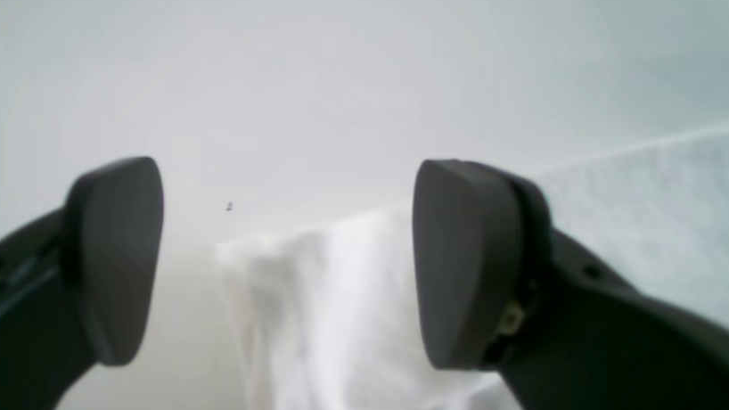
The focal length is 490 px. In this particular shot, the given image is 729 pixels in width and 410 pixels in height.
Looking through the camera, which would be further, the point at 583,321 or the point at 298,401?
the point at 298,401

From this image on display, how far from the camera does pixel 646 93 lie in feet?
0.594

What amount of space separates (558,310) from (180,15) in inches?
7.16

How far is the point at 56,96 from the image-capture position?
186 millimetres

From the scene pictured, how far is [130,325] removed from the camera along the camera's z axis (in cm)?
9.0

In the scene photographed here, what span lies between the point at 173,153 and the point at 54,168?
0.050 meters

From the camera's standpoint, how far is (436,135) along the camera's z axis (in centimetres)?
17.7

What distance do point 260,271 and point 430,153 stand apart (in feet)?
0.237

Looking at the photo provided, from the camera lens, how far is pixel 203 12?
7.61 inches

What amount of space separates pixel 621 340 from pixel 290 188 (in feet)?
0.403

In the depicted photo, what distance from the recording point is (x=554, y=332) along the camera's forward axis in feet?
0.260

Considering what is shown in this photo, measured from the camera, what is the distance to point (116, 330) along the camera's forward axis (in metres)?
0.085

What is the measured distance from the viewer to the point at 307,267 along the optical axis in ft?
0.542

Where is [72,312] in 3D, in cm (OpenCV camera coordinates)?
(-5.0, 1.8, 7.5)

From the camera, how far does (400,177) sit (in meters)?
0.173

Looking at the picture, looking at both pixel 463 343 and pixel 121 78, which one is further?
pixel 121 78

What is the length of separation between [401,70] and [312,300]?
9.0cm

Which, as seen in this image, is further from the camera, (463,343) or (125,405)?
(125,405)

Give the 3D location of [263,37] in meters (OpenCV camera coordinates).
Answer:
(-0.040, -0.065, 0.189)

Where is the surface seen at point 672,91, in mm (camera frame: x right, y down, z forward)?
(102, -38, 181)

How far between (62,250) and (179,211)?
0.100m
